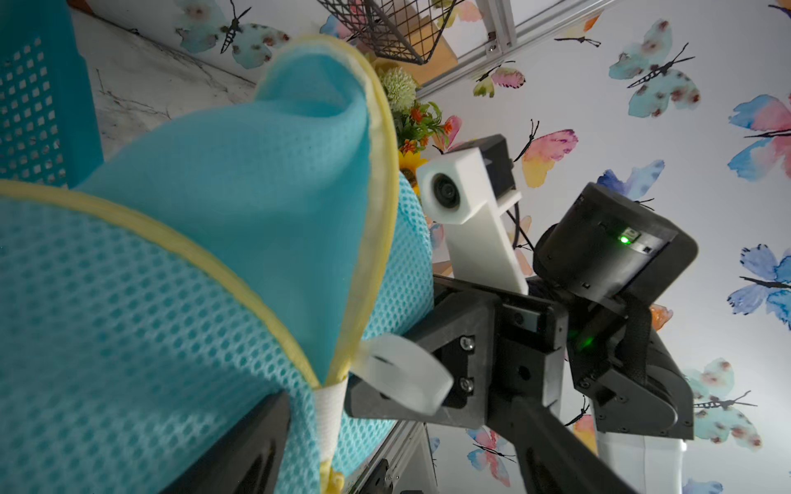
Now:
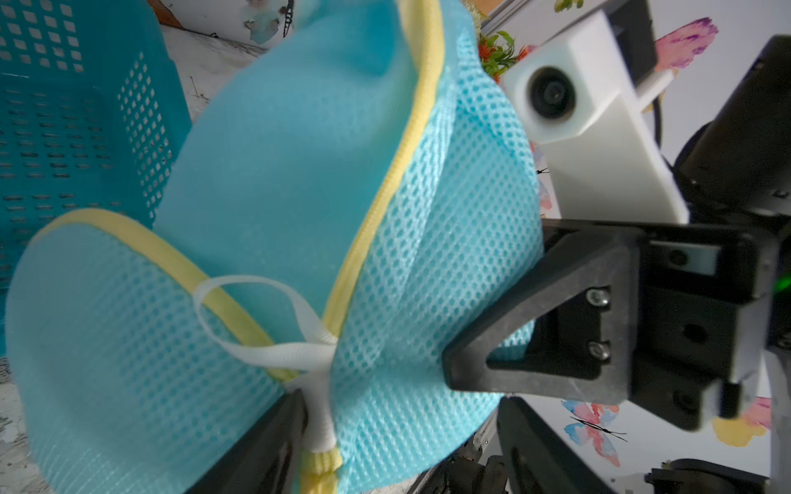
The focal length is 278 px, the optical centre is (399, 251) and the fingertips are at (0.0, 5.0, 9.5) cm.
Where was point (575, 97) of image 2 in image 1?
[460, 198]
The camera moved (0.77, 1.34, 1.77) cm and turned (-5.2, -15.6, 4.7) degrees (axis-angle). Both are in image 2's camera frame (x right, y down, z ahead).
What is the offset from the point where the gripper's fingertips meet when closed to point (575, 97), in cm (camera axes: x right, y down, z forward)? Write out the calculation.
In image 1: (460, 198)
Lens distortion: small
Without the rotation = (460, 198) rotated by (5.2, 15.6, -4.7) degrees = (543, 155)
Disparity in y = 155 - 97 = 58 px
Pixels from centre = 155 - 251 = -96 px
Depth = (focal length · move down - pixels from centre · move ahead) / disparity = (278 · 1.34 - (-96) · 1.77) / 58 = (372.52 - (-169.92)) / 58 = 542.44 / 58 = 9.4 cm
Right of the camera ≈ 6.0 cm
Down from the camera ≈ -4.9 cm
From the fingertips = (right, down, depth) - fingertips = (6.0, -4.9, 9.4) - (0.0, 5.0, 9.5) = (6.0, -9.9, -0.1) cm
Would the fingertips close on that exact spot? no
